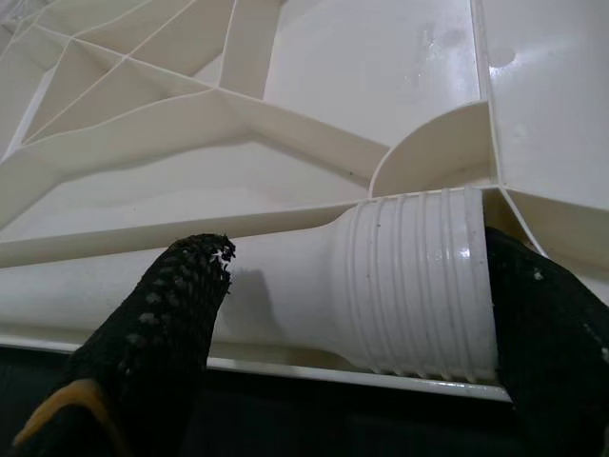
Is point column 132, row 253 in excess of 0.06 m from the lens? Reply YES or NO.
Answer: YES
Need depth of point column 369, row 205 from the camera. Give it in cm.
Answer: Approx. 9.3 cm
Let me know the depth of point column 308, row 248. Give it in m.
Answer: Approx. 0.097 m
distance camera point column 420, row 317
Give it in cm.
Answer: Approx. 7.6 cm
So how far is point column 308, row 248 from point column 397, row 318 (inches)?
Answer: Approx. 1.1 in
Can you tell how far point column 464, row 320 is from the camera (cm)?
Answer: Approx. 7.3 cm
